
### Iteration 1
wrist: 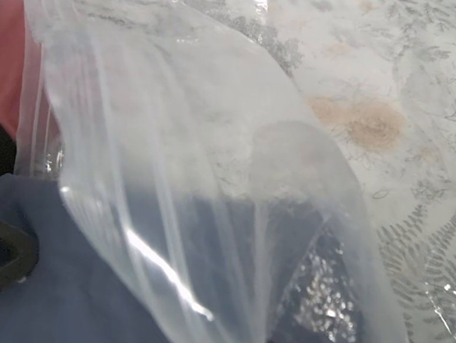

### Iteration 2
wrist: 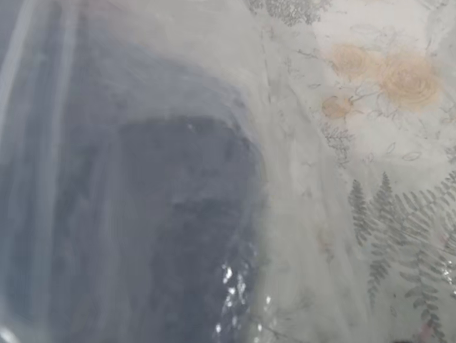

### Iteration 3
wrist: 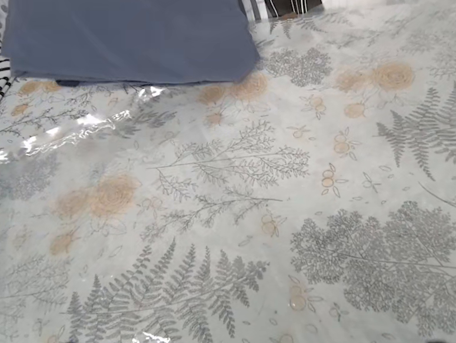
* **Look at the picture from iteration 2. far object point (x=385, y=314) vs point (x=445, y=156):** point (x=445, y=156)
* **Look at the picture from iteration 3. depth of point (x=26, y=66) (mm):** 375
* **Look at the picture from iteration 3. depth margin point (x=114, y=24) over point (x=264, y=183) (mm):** 62
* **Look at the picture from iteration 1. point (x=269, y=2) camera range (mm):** 375
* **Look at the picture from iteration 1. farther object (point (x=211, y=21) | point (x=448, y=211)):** point (x=211, y=21)
